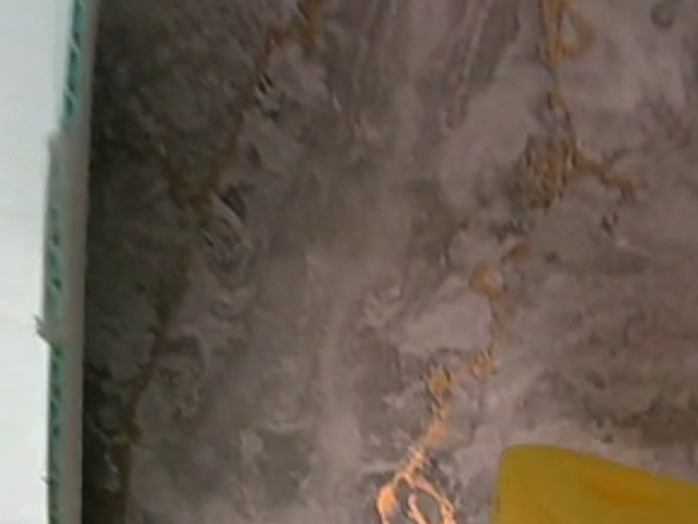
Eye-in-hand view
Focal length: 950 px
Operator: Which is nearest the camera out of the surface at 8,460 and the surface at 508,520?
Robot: The surface at 508,520.
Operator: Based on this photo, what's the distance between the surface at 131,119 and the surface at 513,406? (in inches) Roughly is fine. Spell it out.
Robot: Two inches.
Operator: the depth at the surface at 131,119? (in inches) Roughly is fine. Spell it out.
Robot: Five inches.
